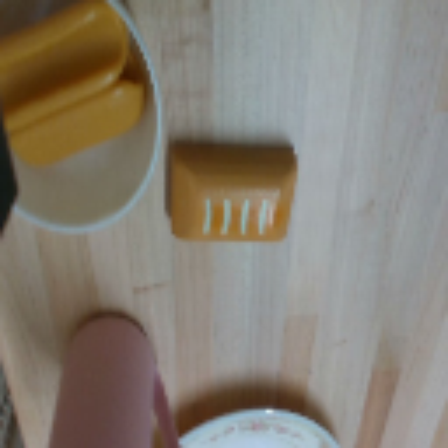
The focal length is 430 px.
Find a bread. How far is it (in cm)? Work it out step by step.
Location: (232, 190)
Edge pixels: (169, 190), (292, 190)
Size in the image = 292 - 169 = 123 px
Physical size ≈ 8.9 cm
Depth = focal length * physical size / size in the image = 430 * 8.9 / 123 = 31.1 cm
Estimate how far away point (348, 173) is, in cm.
33.9
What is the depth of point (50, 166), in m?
0.31
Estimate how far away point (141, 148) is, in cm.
29.7
